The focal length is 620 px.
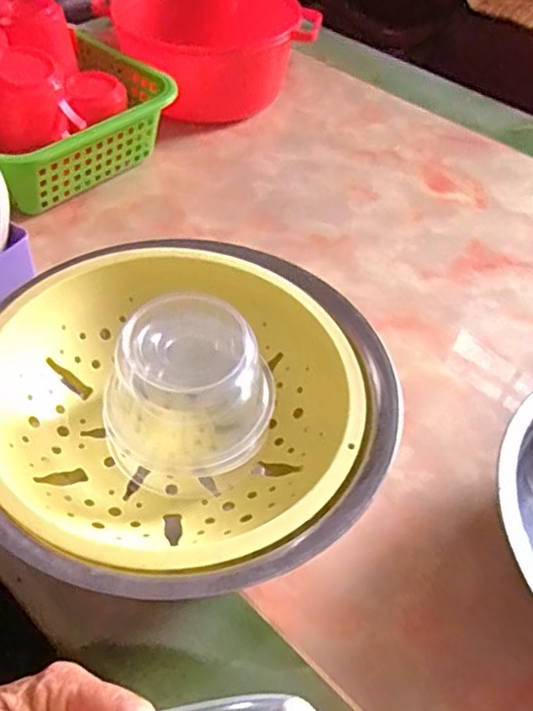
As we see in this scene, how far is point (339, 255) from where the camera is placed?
2.004 feet

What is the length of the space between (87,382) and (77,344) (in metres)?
0.030

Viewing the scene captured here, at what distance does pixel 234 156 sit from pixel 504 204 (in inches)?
11.49

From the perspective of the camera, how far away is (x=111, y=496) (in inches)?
16.21

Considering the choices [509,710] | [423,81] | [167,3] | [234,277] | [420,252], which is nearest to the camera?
[509,710]

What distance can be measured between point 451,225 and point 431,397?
0.763ft

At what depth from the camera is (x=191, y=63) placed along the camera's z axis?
2.302 feet

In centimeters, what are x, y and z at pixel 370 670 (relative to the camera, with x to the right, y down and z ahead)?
(6.1, 18.4, 35.6)

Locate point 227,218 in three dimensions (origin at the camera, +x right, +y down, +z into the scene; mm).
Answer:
(-41, -137, 642)

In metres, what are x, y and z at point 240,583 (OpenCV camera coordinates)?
(-0.014, 0.119, 0.316)

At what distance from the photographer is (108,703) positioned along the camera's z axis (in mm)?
224

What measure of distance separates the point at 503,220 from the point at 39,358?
1.577 ft

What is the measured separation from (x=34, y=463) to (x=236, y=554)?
0.524 feet

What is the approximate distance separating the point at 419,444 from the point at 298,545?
167 mm

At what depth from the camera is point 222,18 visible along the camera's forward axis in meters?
0.751

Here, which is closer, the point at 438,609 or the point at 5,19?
the point at 438,609

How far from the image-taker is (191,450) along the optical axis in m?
0.440

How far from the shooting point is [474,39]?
4.192 feet

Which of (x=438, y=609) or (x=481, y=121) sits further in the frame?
(x=481, y=121)

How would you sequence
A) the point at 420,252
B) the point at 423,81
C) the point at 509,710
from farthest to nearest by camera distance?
the point at 423,81
the point at 420,252
the point at 509,710

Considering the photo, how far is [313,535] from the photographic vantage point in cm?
34.0

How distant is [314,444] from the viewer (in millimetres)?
427

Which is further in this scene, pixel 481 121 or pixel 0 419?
pixel 481 121
